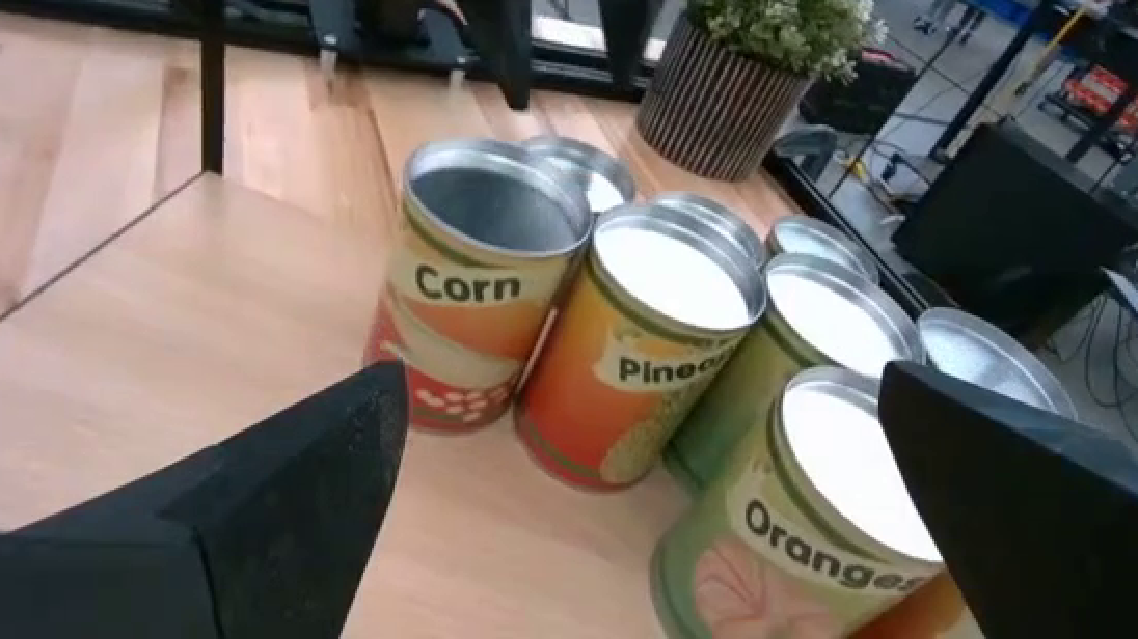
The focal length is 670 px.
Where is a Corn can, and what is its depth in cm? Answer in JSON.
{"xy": [497, 214], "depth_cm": 23.0}
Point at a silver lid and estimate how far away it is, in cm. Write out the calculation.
Pixel: (972, 349)
Opposite edges: (918, 328), (1062, 385)
Size in pixels = sqrt((1062 - 918)^2 + (385 - 328)^2) = 155 px
Physical size ≈ 6.7 cm
Distance from the camera = focal length * physical size / size in pixels = 670 * 6.7 / 155 = 29.0 cm
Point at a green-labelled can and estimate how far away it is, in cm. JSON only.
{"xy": [833, 324], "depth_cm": 25.2}
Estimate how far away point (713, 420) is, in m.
0.27
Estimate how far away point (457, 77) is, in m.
0.58
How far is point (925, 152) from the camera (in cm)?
326.4
